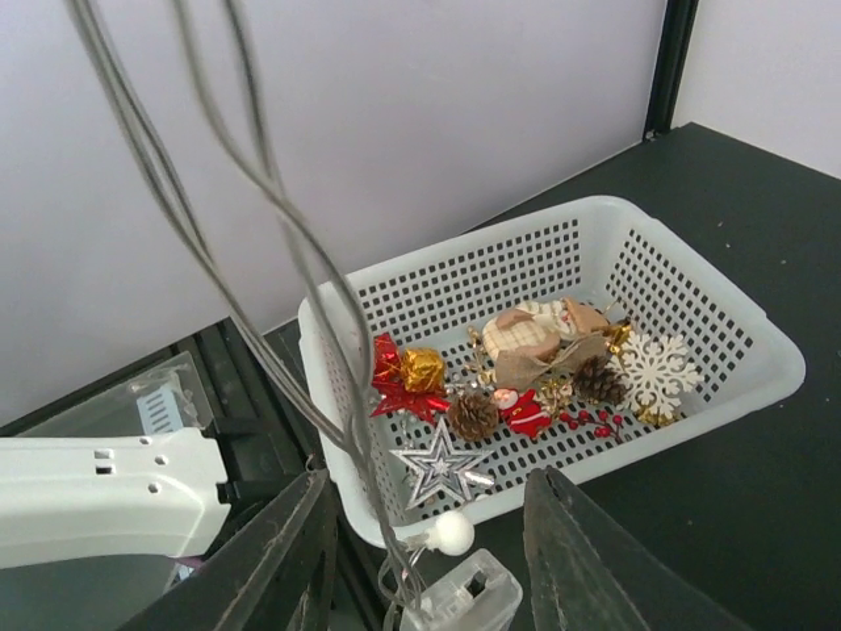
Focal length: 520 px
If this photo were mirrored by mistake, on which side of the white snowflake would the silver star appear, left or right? right
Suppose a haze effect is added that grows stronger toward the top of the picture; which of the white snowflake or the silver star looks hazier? the white snowflake
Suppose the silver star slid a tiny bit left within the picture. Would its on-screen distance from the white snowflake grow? yes
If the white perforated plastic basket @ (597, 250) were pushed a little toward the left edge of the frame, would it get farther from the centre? no
